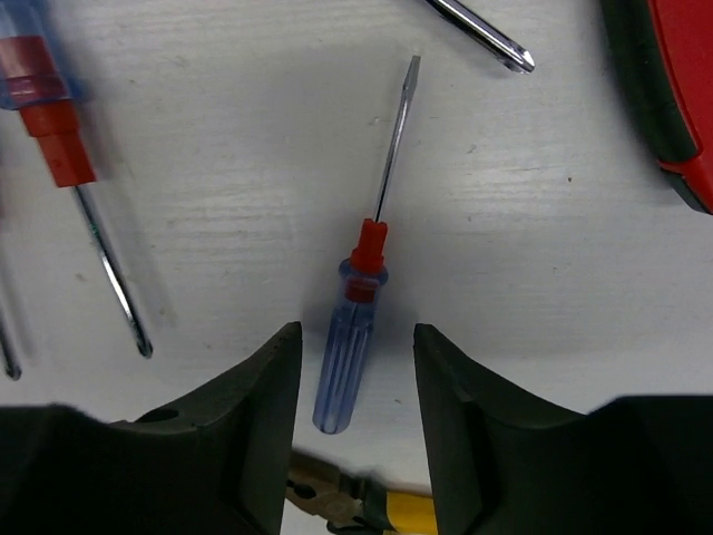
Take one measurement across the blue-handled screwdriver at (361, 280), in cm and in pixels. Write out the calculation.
True span ≈ 13.0 cm
Edges: (322, 430), (419, 58)
Span in the image = √((419 − 322)² + (430 − 58)²) = 384 px
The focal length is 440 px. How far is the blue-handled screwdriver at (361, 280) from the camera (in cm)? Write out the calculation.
Depth = focal length × true span / span in the image = 440 × 13.0 / 384 = 14.9 cm
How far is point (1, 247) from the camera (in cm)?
14.6
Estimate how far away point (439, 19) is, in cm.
11.6
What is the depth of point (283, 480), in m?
0.118
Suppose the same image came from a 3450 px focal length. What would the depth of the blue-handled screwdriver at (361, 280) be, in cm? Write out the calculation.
Depth = focal length × true span / span in the image = 3450 × 13.0 / 384 = 116.8 cm
